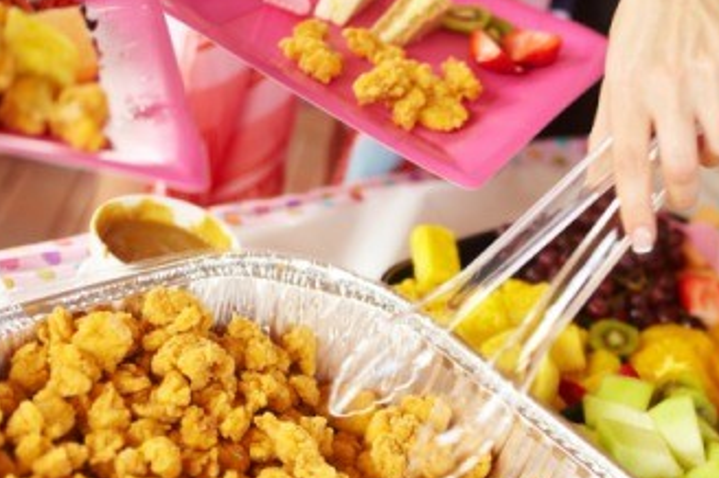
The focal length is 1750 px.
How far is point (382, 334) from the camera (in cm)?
113.9
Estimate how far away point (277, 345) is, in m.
1.14
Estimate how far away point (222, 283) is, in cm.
112.9
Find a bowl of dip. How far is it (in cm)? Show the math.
Location: (154, 231)
Endpoints: (90, 233), (229, 229)
Apparent size = sqrt((229 - 90)^2 + (233 - 229)^2) = 139 px
Actual size: about 9.5 cm
Distance from the camera = focal length * actual size / apparent size = 1750 * 9.5 / 139 = 119.6 cm
